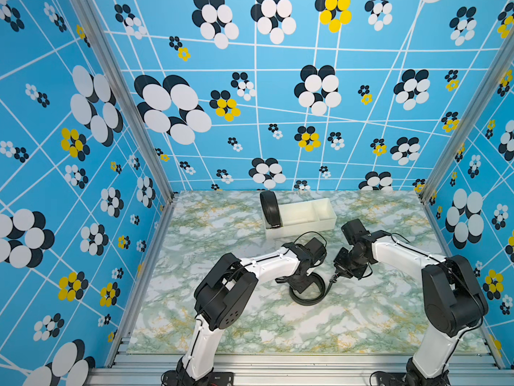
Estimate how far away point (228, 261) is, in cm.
54.8
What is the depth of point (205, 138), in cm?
104.6
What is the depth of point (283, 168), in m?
1.169
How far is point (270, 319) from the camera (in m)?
0.877
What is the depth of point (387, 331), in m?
0.852
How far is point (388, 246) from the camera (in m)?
0.645
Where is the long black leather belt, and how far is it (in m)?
(272, 215), 0.975 m
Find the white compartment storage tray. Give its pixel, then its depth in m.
(310, 217), 1.135 m
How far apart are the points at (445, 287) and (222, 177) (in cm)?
95.7
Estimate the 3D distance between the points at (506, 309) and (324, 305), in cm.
55.1
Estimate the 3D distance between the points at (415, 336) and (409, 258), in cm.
41.4
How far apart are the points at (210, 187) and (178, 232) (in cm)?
26.2
